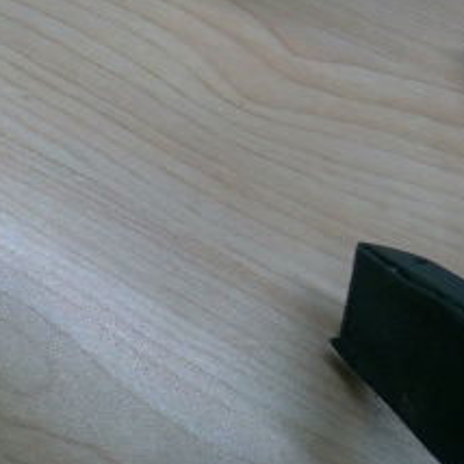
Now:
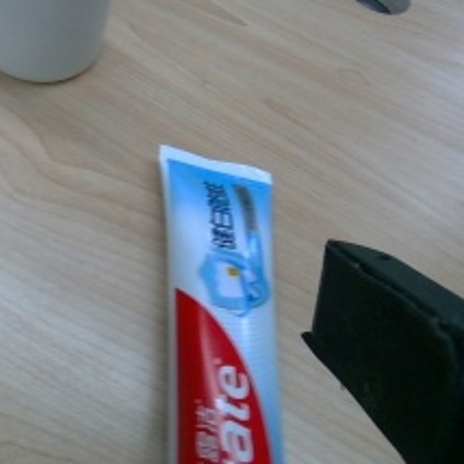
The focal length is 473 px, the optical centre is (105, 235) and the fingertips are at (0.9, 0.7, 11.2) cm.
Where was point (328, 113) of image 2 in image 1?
out of view
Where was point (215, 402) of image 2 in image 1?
out of view
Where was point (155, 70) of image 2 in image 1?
out of view
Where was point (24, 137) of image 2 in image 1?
[243, 25]
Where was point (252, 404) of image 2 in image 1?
out of view
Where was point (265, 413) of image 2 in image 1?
out of view
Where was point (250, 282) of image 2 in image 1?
out of view
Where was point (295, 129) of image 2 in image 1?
out of view
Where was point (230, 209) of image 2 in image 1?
out of view
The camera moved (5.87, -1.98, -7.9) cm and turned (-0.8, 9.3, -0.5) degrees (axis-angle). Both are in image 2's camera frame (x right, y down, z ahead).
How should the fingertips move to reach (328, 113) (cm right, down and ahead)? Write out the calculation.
Match in image 1: out of view, so can't triangulate
Depth by eye ~ 26.7 cm
Right of the camera = (x - centre x) * depth / focal length = (328 - 105) * 26.7 / 473 = 12.6 cm
Down from the camera = (y - centre y) * depth / focal length = (113 - 235) * 26.7 / 473 = -6.9 cm
From the fingertips = (right, down, depth) - fingertips = (12.6, -6.9, 26.7) - (0.9, 0.7, 11.2) = (11.7, -7.6, 15.5) cm
Would the fingertips close on that exact spot? no
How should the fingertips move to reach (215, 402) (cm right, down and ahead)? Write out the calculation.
Match in image 1: out of view, so can't triangulate
Depth by eye ~ 15.3 cm
Right of the camera = (x - centre x) * depth / focal length = (215 - 105) * 15.3 / 473 = 3.6 cm
Down from the camera = (y - centre y) * depth / focal length = (402 - 235) * 15.3 / 473 = 5.4 cm
From the fingertips = (right, down, depth) - fingertips = (3.6, 5.4, 15.3) - (0.9, 0.7, 11.2) = (2.7, 4.7, 4.1) cm
Would the fingertips close on that exact spot? no
